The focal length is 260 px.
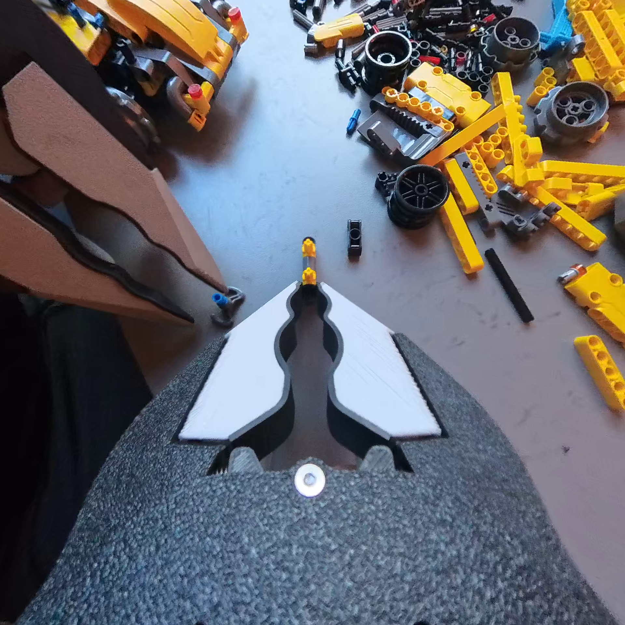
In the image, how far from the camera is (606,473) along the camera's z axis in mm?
132

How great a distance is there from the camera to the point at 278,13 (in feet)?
0.68

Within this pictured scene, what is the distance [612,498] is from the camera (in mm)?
129

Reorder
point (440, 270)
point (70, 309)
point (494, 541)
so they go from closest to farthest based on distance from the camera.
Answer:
point (494, 541) < point (440, 270) < point (70, 309)

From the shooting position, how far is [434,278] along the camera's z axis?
15.7cm

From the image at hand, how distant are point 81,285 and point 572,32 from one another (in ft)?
1.12

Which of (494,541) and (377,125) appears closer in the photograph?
(494,541)

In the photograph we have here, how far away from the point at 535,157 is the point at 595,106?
5.3cm

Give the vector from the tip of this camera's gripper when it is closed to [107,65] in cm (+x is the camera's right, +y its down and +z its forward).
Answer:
(-12.7, -13.9, 1.0)

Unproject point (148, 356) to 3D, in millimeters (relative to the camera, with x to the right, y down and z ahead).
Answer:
(-94, 25, 151)

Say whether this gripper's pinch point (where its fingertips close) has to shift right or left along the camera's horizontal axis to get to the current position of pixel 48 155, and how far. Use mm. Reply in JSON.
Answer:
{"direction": "left", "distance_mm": 93}

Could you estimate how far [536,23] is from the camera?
19.8cm

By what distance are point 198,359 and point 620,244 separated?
9.49 inches

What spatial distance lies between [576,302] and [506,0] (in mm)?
242

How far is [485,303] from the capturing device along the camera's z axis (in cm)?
15.3

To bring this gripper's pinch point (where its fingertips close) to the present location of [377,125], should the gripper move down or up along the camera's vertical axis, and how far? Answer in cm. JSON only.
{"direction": "up", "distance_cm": 10.3}

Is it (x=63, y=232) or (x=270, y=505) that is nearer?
(x=270, y=505)

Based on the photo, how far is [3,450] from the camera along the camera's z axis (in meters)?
0.20

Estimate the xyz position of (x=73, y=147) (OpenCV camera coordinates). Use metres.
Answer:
(-0.087, -0.060, 0.095)

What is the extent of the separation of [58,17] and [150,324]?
0.19 meters

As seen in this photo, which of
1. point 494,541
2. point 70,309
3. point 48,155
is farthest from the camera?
point 70,309

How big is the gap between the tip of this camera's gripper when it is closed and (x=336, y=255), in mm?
28

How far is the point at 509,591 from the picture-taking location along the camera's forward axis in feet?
0.13

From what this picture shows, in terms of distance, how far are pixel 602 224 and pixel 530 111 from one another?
0.09 meters

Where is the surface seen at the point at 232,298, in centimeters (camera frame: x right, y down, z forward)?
(-4.7, -0.8, 15.3)

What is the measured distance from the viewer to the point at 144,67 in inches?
5.74

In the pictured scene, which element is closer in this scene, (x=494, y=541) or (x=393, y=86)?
(x=494, y=541)
